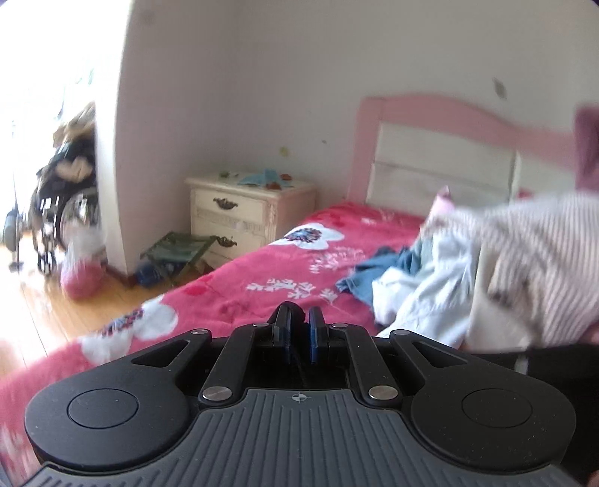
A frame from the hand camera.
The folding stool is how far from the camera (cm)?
approx. 117.7 cm
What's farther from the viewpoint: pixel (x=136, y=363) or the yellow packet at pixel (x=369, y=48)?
I can't answer that: there isn't a yellow packet in the photo.
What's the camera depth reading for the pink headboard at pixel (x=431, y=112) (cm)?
approx. 97.9 cm
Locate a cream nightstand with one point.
(x=240, y=213)
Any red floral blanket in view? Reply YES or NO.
YES
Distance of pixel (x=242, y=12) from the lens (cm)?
approx. 119.4 cm
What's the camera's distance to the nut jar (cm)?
I can't find the nut jar in this picture.
